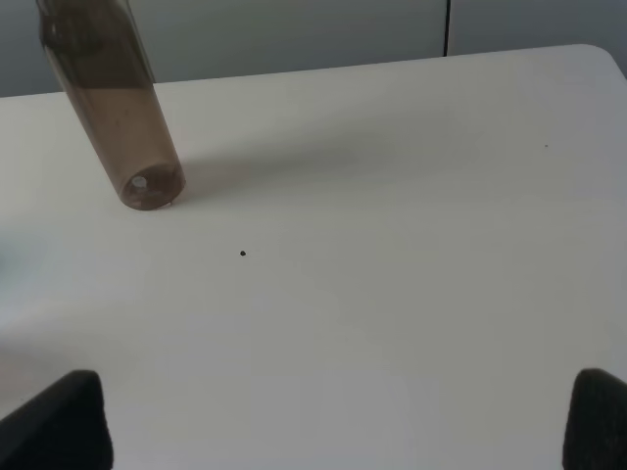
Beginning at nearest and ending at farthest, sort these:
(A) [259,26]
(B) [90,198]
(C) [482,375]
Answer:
(C) [482,375], (B) [90,198], (A) [259,26]

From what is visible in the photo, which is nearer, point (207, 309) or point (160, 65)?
point (207, 309)

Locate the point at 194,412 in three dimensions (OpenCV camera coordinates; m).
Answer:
(-0.082, 0.119, 0.406)

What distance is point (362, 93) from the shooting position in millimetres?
666

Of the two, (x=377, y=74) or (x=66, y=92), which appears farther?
(x=377, y=74)

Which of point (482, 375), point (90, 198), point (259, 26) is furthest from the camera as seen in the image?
point (259, 26)

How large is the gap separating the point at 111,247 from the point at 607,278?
40.7cm

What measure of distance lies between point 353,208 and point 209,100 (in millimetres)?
251

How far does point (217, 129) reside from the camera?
63.9 centimetres

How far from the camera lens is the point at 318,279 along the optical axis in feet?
1.568

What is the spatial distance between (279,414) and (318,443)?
3.3 cm

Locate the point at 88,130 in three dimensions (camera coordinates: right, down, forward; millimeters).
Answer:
(-186, -87, 494)

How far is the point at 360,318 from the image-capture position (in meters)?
0.447

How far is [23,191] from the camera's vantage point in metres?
0.591

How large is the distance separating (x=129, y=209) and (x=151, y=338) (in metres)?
0.156

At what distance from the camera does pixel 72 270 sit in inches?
20.04

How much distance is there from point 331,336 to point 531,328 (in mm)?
143

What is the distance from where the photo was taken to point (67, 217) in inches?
21.95

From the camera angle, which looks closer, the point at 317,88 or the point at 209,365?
the point at 209,365

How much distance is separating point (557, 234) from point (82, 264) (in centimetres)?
39.8

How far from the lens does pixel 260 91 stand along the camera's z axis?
0.687 m

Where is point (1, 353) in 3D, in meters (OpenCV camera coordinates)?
(-0.237, 0.089, 0.454)

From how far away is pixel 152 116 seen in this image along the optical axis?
508 millimetres
